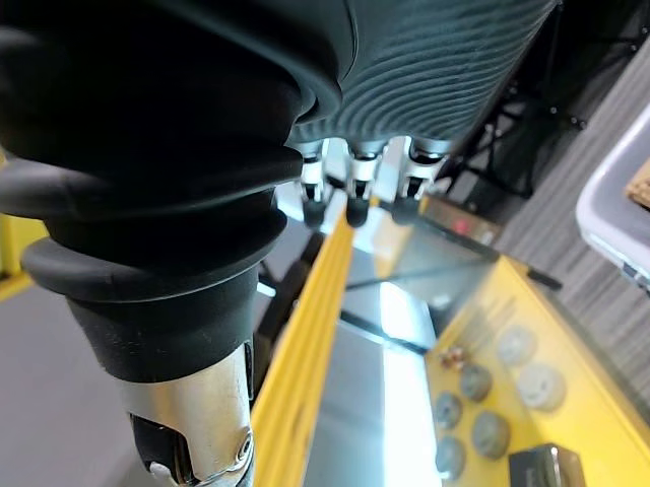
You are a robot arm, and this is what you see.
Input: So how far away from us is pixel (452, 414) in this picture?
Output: 799 mm
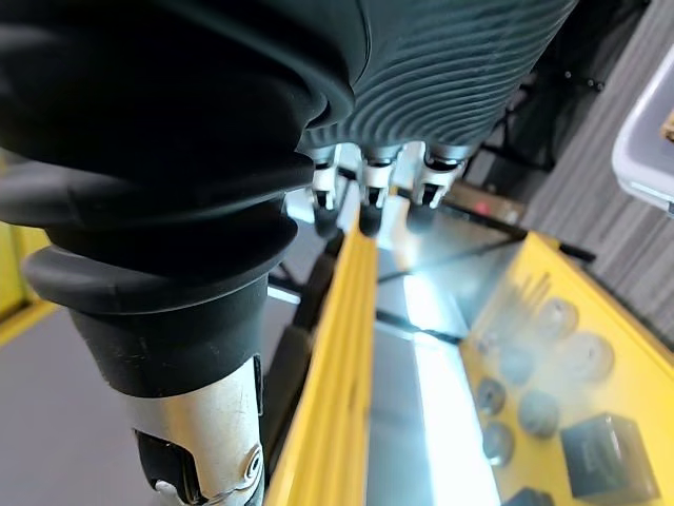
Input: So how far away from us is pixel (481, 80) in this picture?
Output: 76 mm
